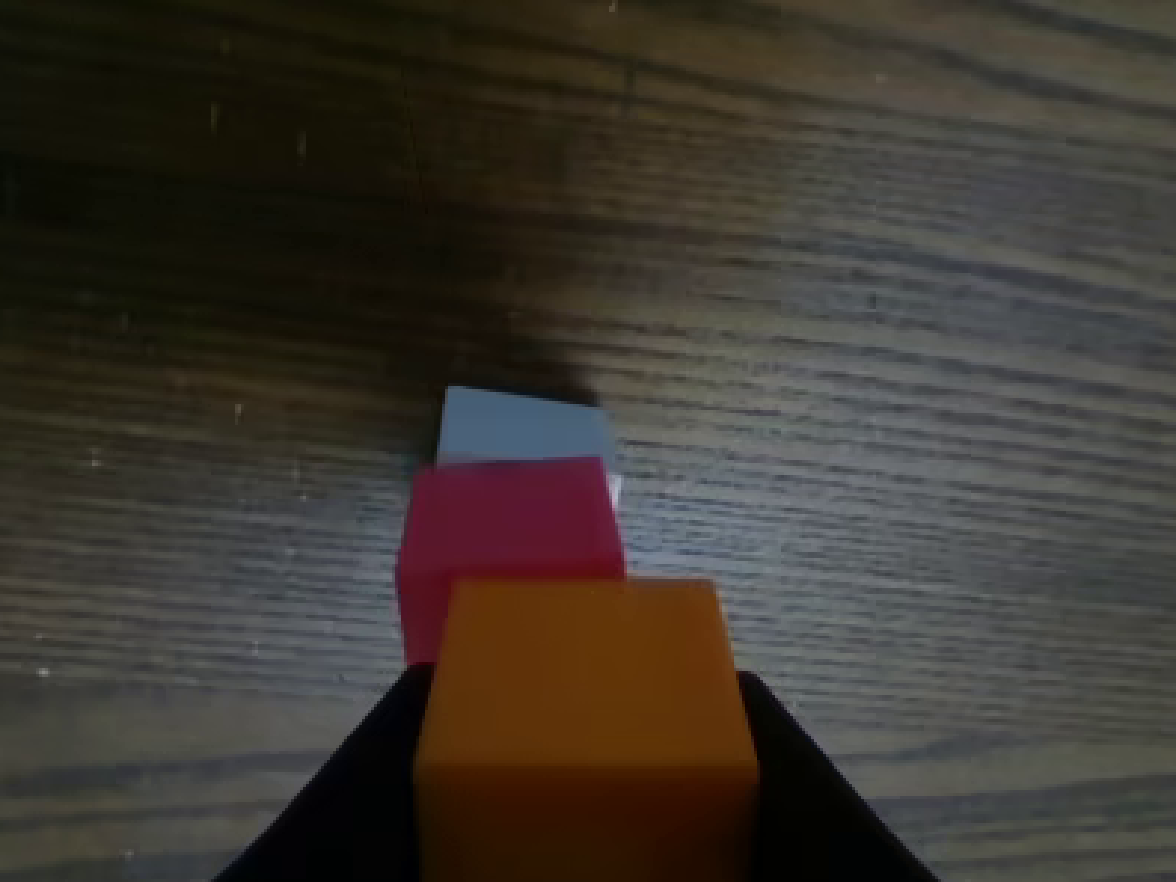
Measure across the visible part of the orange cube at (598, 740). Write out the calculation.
True size ≈ 2.5 cm
Endpoints: (420, 740), (749, 740)
Size in pixels = 749 - 420 = 329 px
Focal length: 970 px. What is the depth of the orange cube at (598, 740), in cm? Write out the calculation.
Depth = focal length * true size / size in pixels = 970 * 2.5 / 329 = 7.4 cm
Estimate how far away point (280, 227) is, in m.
0.14
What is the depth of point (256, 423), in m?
0.15
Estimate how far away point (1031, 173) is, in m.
0.15
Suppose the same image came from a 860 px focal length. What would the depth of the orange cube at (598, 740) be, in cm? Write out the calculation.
Depth = focal length * true size / size in pixels = 860 * 2.5 / 329 = 6.5 cm
